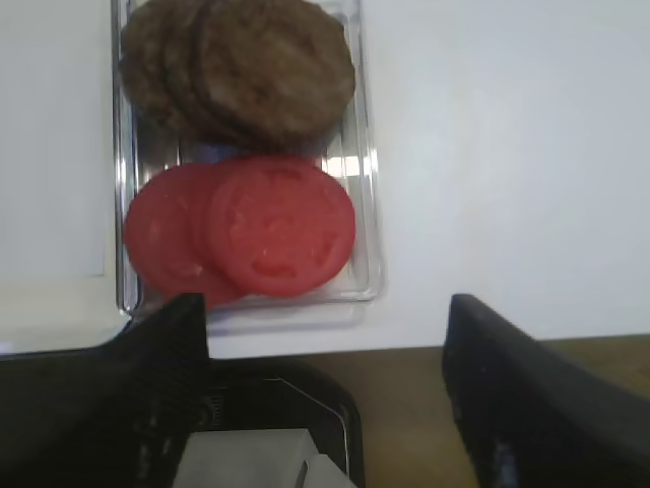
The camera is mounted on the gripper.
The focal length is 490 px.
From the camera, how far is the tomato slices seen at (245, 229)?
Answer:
Approximately 25.8 cm.
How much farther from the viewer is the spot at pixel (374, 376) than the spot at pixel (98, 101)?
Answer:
Approximately 74.6 cm.
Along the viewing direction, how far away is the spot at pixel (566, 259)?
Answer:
Approximately 28.4 cm.
